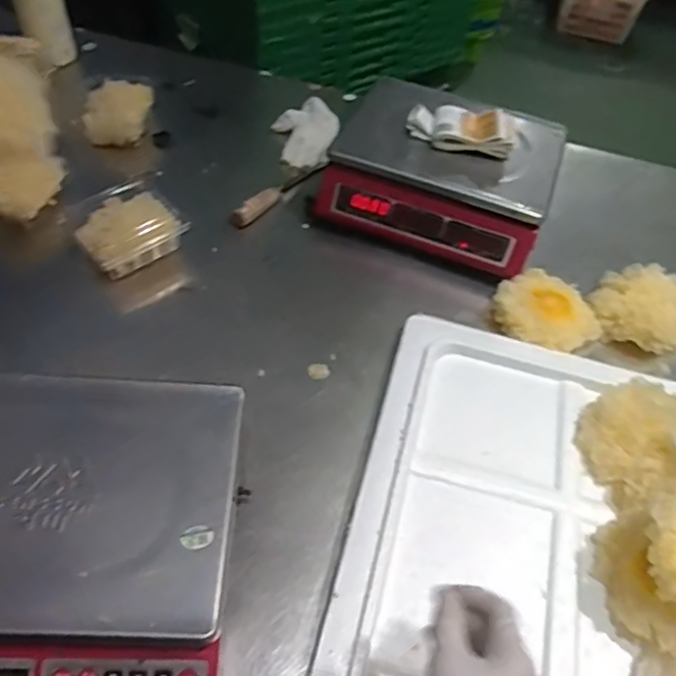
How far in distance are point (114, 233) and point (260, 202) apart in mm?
213

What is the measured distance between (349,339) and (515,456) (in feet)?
0.76

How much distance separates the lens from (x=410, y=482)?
0.60 meters

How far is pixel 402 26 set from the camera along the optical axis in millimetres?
1265

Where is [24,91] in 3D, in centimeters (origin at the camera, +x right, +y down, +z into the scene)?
(-28.9, -22.8, 55.9)

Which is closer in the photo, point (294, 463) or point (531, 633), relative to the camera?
point (531, 633)

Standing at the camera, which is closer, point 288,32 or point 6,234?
point 6,234

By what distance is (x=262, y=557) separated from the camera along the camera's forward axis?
57.5cm

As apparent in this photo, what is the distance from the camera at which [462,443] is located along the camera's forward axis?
0.64 m

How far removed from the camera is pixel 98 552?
1.521ft

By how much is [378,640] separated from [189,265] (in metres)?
0.51

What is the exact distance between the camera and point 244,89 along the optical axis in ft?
3.42

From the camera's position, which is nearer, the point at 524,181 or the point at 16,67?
the point at 16,67

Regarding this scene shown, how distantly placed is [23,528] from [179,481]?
0.12 meters

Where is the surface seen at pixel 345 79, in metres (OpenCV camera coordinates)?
(0.016, -0.538, 1.259)

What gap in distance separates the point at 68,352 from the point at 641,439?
25.58 inches

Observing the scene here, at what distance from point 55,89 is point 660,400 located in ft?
3.48

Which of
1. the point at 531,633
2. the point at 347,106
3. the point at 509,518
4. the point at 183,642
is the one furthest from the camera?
the point at 347,106

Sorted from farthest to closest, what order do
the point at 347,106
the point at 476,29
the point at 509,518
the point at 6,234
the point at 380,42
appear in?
the point at 476,29, the point at 380,42, the point at 347,106, the point at 6,234, the point at 509,518

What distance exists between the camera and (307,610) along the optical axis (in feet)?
1.78

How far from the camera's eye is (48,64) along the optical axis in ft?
3.31

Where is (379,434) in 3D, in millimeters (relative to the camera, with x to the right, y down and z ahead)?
(43, 101, 634)

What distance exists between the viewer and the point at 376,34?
4.052 ft
